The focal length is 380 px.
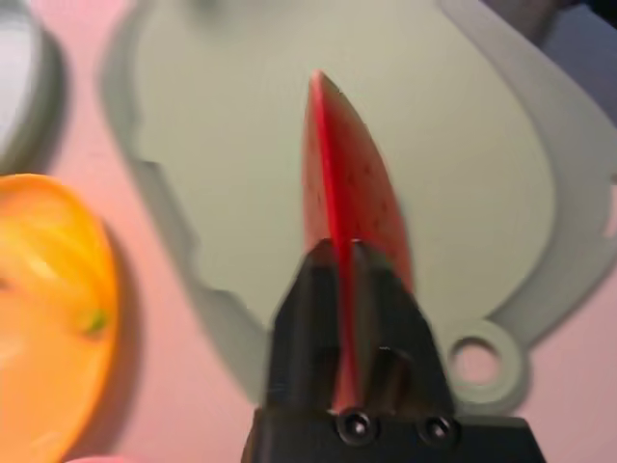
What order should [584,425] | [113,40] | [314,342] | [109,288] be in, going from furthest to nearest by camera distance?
[113,40] > [109,288] > [584,425] > [314,342]

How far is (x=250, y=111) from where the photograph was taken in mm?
230

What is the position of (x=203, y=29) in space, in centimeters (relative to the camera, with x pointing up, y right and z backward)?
(14.0, -7.1, -25.8)

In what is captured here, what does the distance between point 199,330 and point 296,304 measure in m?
0.139

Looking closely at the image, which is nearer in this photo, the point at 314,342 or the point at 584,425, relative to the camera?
the point at 314,342

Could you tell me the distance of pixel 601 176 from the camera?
0.159 meters

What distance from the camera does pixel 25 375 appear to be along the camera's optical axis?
0.778ft

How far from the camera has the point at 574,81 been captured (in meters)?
0.168

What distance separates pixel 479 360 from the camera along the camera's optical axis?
16.3cm

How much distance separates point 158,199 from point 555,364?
22.7 cm

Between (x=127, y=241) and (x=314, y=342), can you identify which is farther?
(x=127, y=241)

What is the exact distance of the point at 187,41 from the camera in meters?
0.262

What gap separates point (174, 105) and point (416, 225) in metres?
0.179

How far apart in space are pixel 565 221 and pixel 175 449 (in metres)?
0.222

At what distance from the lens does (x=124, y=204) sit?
0.247 m

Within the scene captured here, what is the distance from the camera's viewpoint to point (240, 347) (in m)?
0.204

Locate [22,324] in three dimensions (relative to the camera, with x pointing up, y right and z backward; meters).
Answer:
(-0.059, -0.185, -0.244)

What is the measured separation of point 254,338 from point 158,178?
12.2 centimetres

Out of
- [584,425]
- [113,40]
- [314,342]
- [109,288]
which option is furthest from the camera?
[113,40]

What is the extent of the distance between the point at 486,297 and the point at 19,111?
1.046 ft

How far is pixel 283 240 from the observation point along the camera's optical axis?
205 mm

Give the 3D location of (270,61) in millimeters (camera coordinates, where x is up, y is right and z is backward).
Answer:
(105, -23, -232)

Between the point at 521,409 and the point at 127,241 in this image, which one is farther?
the point at 127,241
